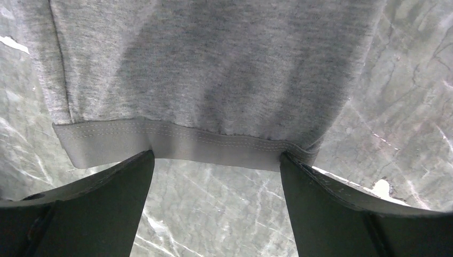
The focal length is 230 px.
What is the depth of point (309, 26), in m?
0.113
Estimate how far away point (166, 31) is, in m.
0.121
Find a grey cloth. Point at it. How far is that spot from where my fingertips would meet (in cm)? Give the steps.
Where the fingertips would meet: at (216, 157), depth ~ 14.9 cm
Grey cloth: at (232, 68), depth ~ 12.7 cm
Ahead = object depth - fingertip depth = 12.7 - 14.9 = -2.2 cm
Right of the fingertips ~ 1.0 cm
Down from the fingertips ~ -5.1 cm
Straight-line distance = sqrt(ahead**2 + right**2 + down**2) = sqrt((-2.2)**2 + 1.0**2 + (-5.1)**2) = 5.6 cm
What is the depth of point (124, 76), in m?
0.135
